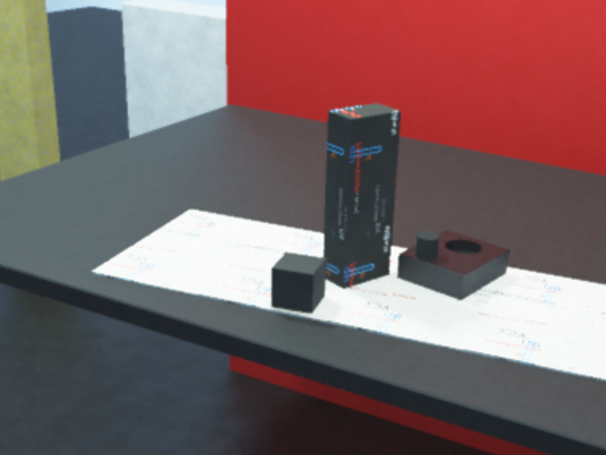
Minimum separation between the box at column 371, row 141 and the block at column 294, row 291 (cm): 2.9
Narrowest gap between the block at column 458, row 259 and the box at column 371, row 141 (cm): 1.0
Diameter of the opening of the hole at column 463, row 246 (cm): 4.7
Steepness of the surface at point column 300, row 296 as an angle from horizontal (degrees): 90
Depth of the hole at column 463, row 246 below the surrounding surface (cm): 1.4
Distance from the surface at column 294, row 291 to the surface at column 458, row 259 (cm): 21.5
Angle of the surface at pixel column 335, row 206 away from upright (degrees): 0
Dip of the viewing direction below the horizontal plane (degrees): 21
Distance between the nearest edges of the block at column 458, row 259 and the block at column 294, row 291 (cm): 10.6
